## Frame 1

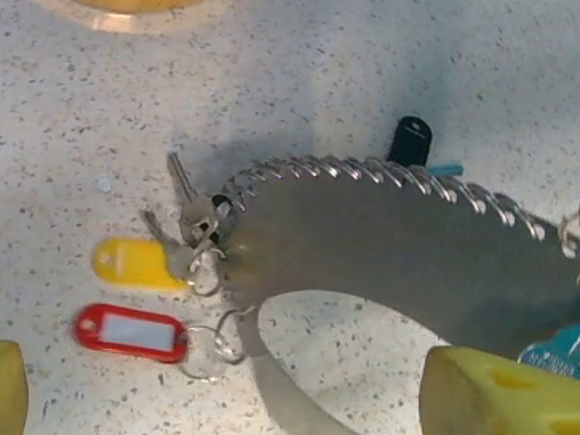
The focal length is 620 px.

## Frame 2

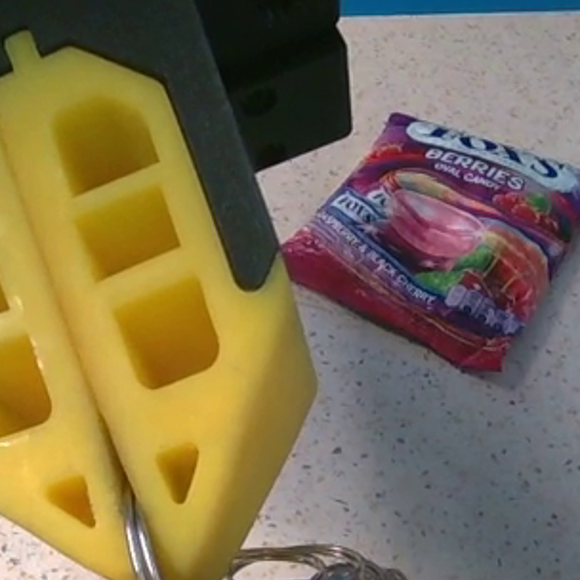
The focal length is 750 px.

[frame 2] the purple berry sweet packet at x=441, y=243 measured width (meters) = 0.114
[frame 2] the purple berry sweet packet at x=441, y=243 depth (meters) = 0.370
